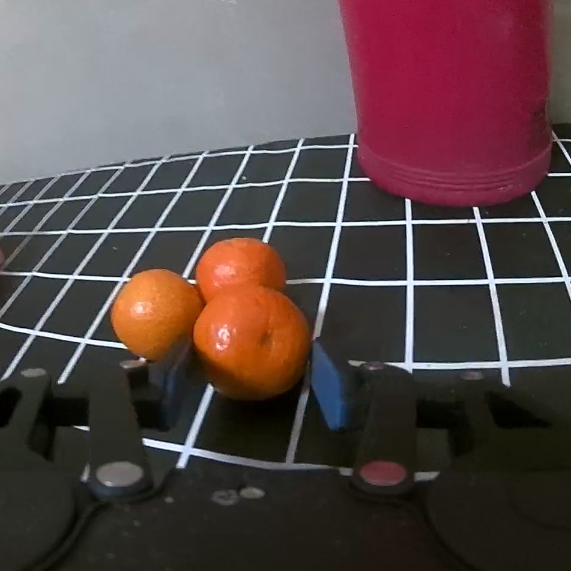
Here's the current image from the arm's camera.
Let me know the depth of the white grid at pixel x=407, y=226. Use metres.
0.228 metres
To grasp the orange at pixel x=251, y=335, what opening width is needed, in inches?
1.4 inches
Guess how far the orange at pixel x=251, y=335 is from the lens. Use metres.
0.131 metres
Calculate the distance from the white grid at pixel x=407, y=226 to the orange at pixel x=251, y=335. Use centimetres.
13.3 centimetres
